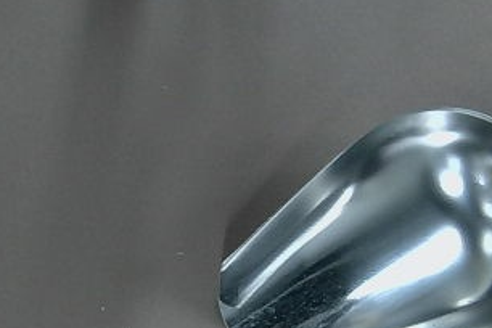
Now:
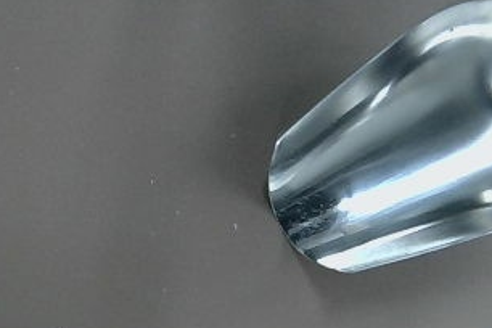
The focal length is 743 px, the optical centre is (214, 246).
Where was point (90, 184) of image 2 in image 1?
[41, 317]
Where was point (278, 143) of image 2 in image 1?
[227, 260]
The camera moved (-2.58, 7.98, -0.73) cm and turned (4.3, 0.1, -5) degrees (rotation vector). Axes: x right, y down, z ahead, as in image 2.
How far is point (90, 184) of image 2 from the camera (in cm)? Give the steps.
Match in image 1: (41, 317)
Lens distortion: small
Corrected for the turn = (41, 317) rotated by (-4.3, -0.1, 5) degrees = (30, 358)
Disparity in y = 358 - 184 = 174 px
Pixels from centre = 358 - 246 = 112 px
Depth = (focal length × move down - pixels from centre × move ahead) / disparity = (743 × 7.98 - 112 × (-0.73)) / 174 = (5929.14 - (-81.76)) / 174 = 6010.9 / 174 = 34.5 cm
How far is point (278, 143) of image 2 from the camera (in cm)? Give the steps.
Match in image 1: (227, 260)
Lens distortion: small
Corrected for the turn = (227, 260) rotated by (-4.3, -0.1, 5) degrees = (222, 317)
Disparity in y = 317 - 143 = 174 px
Pixels from centre = 317 - 246 = 71 px
Depth = (focal length × move down - pixels from centre × move ahead) / disparity = (743 × 7.98 - 71 × (-0.73)) / 174 = (5929.14 - (-51.83)) / 174 = 5980.97 / 174 = 34.4 cm
